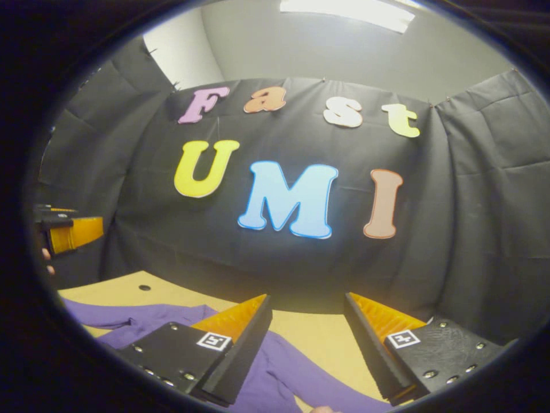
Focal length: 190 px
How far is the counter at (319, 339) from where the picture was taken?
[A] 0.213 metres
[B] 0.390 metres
B
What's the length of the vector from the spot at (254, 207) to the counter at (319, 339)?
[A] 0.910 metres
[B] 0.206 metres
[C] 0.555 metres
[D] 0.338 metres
C
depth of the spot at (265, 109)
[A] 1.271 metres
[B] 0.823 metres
B
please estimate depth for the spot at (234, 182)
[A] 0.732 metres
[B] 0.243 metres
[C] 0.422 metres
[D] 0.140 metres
A
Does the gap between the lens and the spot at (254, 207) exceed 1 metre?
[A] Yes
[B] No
B
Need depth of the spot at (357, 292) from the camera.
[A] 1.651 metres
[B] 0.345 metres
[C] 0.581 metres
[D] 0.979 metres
C
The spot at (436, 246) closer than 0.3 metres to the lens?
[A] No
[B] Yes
A
